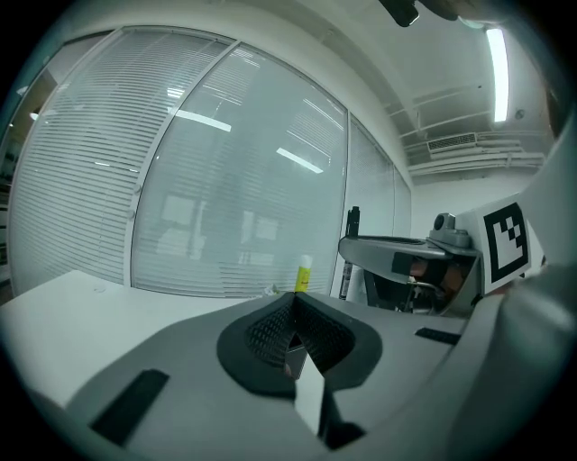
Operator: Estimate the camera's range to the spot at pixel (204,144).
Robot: About 46.3 cm.
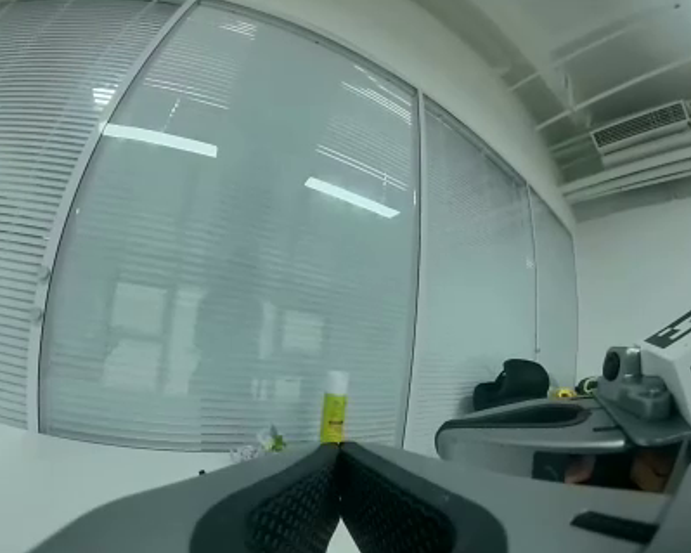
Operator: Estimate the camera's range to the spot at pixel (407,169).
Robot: About 103.2 cm.
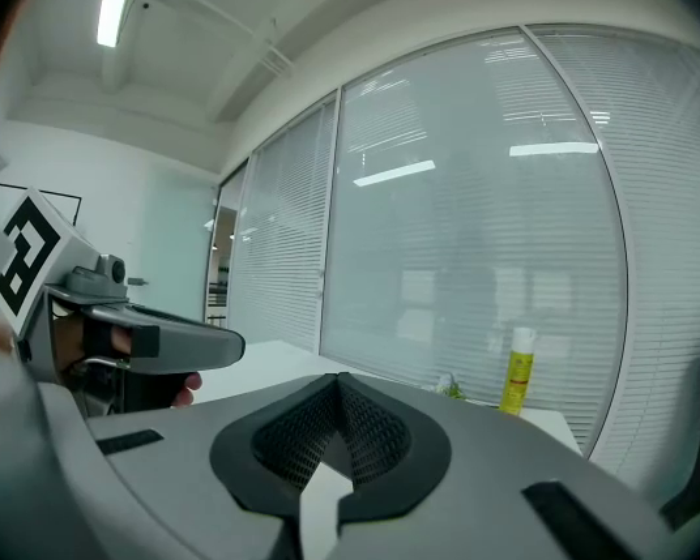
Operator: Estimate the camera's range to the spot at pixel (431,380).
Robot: About 59.0 cm.
